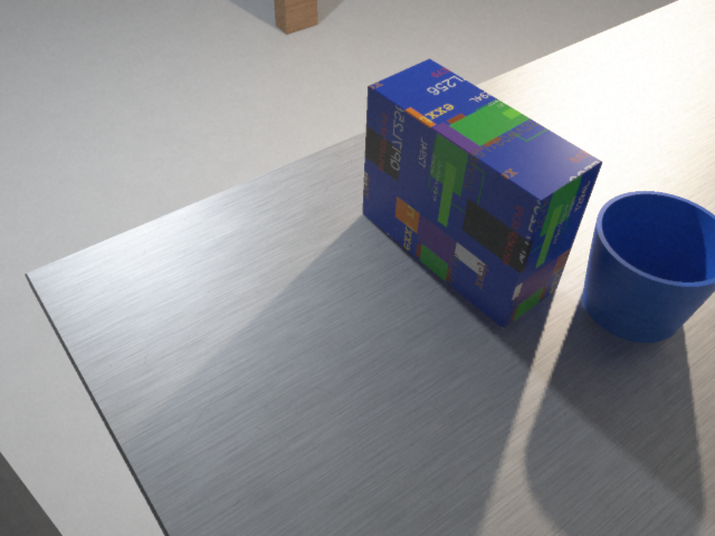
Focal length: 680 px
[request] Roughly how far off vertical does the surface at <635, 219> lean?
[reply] Approx. 7°
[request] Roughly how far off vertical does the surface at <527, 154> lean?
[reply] Approx. 90°
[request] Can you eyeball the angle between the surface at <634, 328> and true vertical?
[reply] Approx. 9°
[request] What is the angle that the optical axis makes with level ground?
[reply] Approx. 47°
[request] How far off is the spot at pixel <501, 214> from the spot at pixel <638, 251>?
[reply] Approx. 7 in
